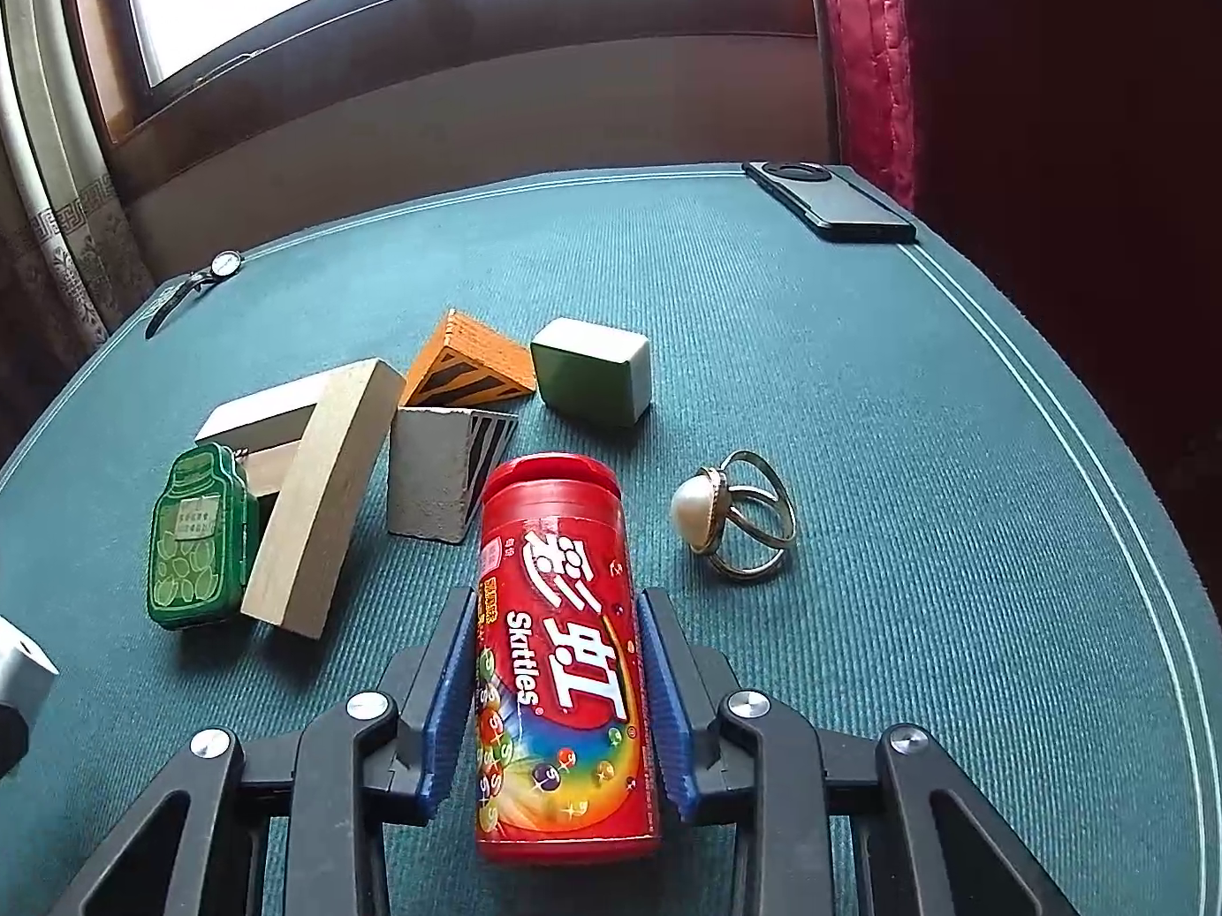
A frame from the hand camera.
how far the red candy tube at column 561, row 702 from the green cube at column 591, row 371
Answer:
12.1cm
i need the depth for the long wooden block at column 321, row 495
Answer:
14.9cm
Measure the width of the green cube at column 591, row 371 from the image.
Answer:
4.4cm
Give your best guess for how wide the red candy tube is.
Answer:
3.2cm
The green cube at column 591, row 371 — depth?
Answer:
18.7cm
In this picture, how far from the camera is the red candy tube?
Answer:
9.2cm
